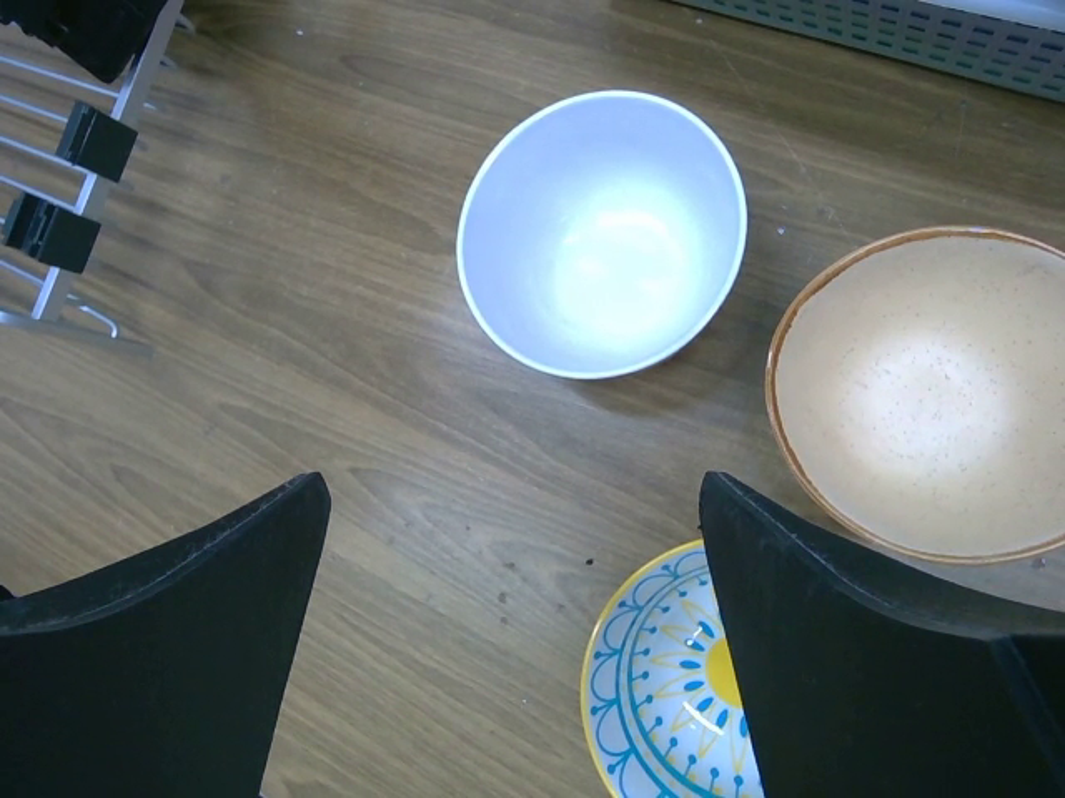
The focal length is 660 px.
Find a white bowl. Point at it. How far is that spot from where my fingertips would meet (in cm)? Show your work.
Where the fingertips would meet: pixel (510, 489), depth ≈ 14.9 cm
White bowl: pixel (604, 220), depth ≈ 30.8 cm
Forward = object depth - fingertip depth = 30.8 - 14.9 = 15.9 cm
Right of the fingertips ≈ 3.8 cm
Down from the fingertips ≈ -10.5 cm
Distance = √(forward² + right² + down²) = √(15.9² + 3.8² + (-10.5)²) = 19.4 cm
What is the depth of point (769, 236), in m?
0.295
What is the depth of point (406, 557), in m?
0.339
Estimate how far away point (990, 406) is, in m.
0.253
